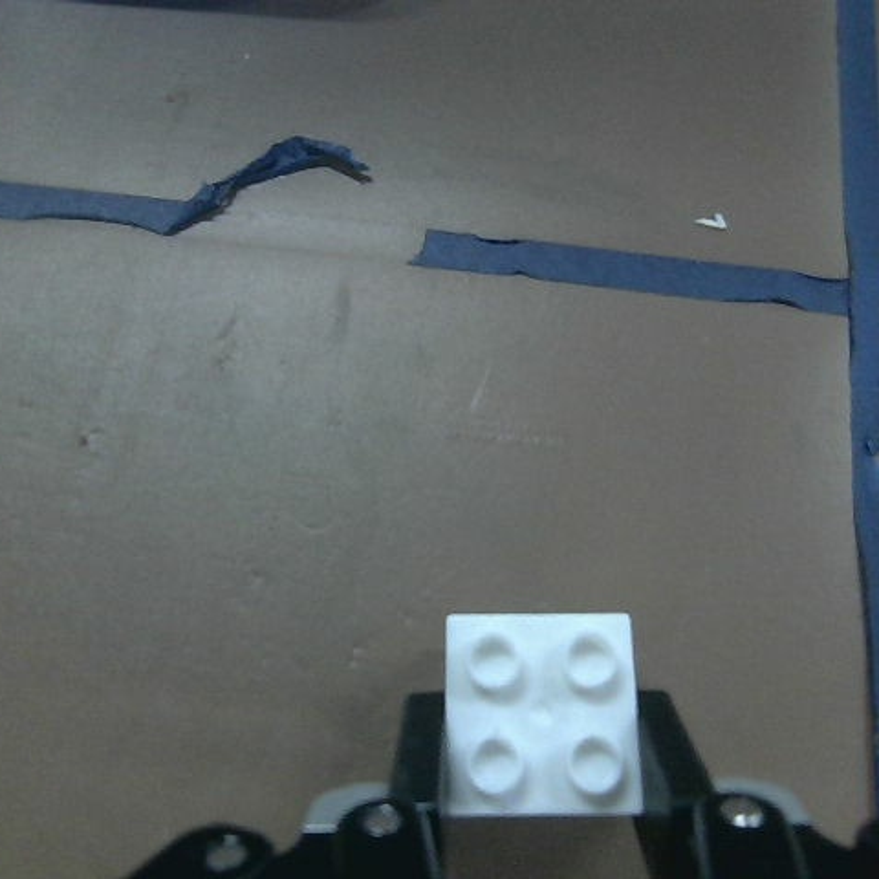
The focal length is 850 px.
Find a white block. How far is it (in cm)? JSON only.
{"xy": [541, 687], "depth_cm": 14.2}
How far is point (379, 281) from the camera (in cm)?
19.9
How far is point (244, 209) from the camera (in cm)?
20.5
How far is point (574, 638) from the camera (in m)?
0.144
